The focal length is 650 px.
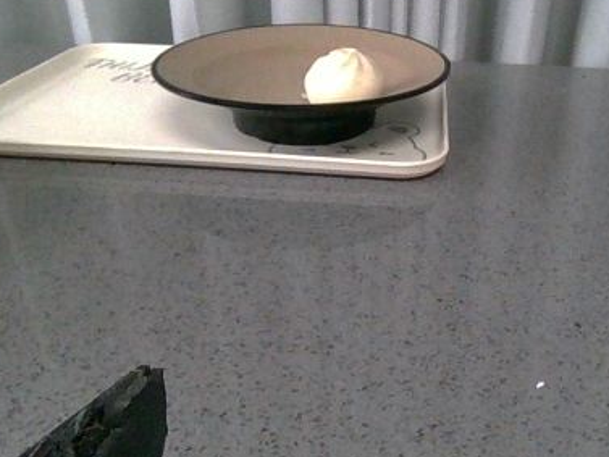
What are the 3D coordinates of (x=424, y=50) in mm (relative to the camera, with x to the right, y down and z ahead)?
(103, -152, 545)

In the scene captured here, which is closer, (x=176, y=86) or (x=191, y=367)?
(x=191, y=367)

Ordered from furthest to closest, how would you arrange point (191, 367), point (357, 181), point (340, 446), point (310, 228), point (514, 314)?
point (357, 181) > point (310, 228) > point (514, 314) > point (191, 367) > point (340, 446)

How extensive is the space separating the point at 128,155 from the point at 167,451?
271 mm

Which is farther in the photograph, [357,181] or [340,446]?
[357,181]

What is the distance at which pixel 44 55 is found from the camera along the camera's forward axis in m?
0.75

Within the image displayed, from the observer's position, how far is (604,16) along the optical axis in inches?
25.99

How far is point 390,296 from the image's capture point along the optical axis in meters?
0.32

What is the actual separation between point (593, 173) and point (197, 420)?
331 millimetres

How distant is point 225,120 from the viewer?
1.753 ft

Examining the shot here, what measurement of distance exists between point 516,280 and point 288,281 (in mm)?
118

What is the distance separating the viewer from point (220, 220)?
1.281ft

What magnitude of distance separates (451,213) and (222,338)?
17.2 centimetres

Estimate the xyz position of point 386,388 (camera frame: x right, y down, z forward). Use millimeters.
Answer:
(34, 65, 260)

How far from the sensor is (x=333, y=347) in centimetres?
28.4

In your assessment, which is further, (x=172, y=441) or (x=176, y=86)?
(x=176, y=86)

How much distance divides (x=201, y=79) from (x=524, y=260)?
30.1 cm

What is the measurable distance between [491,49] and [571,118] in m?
0.20

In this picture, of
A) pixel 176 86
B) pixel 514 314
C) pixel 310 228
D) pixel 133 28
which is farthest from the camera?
pixel 133 28

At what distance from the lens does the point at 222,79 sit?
53.6 cm

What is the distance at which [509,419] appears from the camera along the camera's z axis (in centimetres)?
24.1

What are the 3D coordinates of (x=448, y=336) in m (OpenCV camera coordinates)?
(0.066, 0.049, 0.288)

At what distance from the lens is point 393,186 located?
1.398ft
